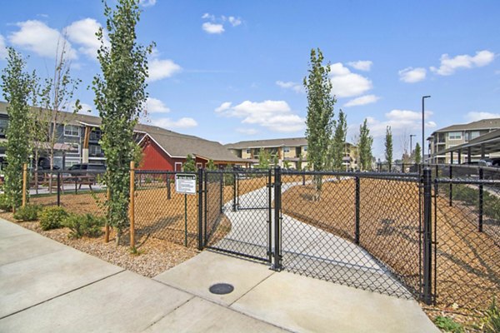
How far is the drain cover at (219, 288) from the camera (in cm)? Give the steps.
Endpoints: (208, 288), (234, 288)
True span ≈ 32.6 cm
Span in pixels = 234 − 208 = 26 px
Focal length ≈ 270 px
Distance from the camera = focal length × true span / span in pixels = 270 × 32.6 / 26 = 338.5 cm
